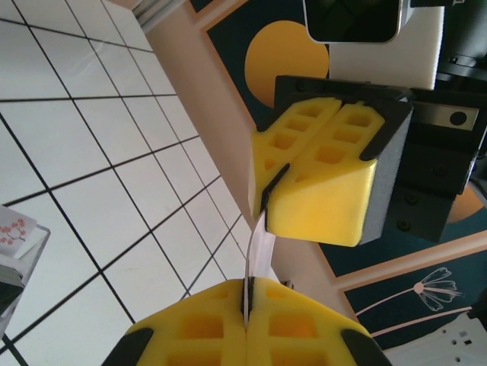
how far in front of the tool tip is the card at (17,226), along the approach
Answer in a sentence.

The approach-axis offset between the TCP and the card at (17,226) is 0.098m.

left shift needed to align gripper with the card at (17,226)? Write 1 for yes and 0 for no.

1

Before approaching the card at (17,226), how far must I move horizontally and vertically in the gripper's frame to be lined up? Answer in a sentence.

Aligning the claw with the card at (17,226) in the gripper frame takes 0.153m left and 0.042m down.

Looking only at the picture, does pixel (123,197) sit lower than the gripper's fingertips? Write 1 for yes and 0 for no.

0.

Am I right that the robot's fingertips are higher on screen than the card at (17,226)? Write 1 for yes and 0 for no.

0.

